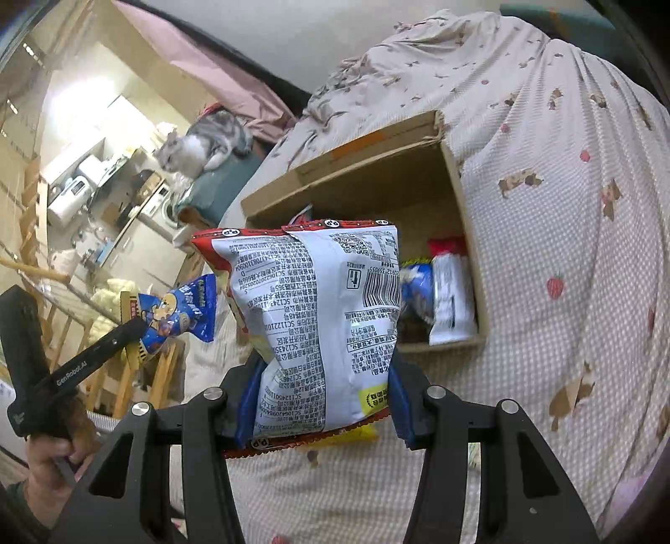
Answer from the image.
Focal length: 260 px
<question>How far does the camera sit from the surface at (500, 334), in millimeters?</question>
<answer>roughly 208 mm</answer>
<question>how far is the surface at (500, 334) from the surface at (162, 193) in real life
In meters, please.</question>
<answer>roughly 3.241 m</answer>
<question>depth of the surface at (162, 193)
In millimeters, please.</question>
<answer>roughly 2469 mm</answer>
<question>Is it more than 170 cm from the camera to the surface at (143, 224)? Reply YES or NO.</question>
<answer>YES</answer>
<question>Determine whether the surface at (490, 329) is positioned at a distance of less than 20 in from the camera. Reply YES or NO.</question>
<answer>YES</answer>
